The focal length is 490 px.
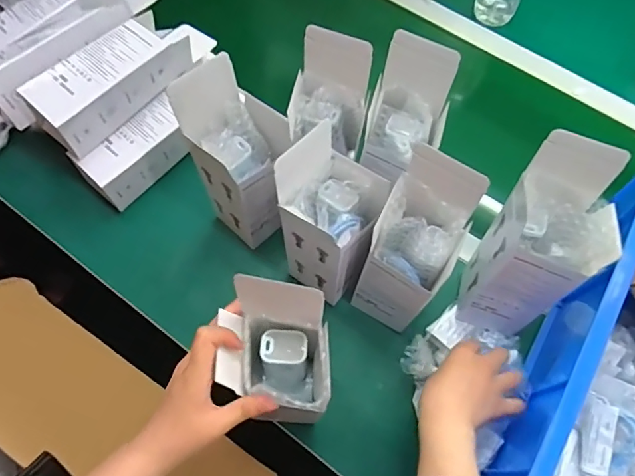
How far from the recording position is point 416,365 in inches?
20.61

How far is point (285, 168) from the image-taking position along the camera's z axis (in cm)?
41.4

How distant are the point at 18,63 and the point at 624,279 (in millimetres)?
684

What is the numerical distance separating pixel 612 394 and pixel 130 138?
617mm

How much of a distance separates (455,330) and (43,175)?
1.897 feet

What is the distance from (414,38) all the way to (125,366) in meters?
0.58

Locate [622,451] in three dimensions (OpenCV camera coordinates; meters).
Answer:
(0.299, 0.209, 0.478)

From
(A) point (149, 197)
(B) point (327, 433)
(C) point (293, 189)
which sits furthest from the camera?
(A) point (149, 197)

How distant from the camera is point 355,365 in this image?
0.58 metres

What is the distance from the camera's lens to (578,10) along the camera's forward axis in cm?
83.4

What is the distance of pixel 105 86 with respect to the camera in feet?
1.82

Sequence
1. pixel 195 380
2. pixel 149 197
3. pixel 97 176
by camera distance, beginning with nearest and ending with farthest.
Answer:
pixel 195 380 < pixel 97 176 < pixel 149 197

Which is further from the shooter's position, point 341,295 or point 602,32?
point 602,32

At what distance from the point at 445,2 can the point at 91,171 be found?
635mm

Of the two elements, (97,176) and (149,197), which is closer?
(97,176)

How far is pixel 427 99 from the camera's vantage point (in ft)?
1.64

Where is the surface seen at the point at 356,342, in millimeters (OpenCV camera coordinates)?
(47, 127, 590)

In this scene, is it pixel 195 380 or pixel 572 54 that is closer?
pixel 195 380

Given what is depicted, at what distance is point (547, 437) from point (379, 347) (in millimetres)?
220

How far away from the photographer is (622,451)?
47.8cm

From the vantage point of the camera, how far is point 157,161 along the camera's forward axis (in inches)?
24.86

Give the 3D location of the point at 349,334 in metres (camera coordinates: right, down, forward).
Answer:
(0.039, 0.118, 0.594)

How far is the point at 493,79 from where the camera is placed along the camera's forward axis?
92.2 centimetres
